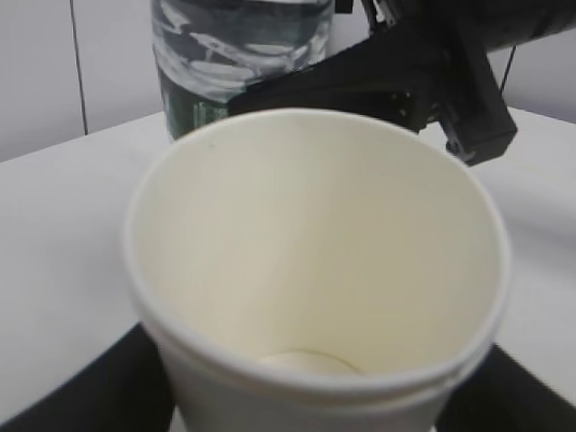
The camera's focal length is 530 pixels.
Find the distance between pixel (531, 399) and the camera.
roughly 8.4cm

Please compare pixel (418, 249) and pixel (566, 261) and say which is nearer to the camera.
pixel (418, 249)

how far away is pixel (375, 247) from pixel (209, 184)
roughly 4.6cm

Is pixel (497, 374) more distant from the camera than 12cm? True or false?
false

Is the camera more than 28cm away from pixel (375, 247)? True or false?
false

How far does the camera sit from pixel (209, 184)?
roughly 11.6cm

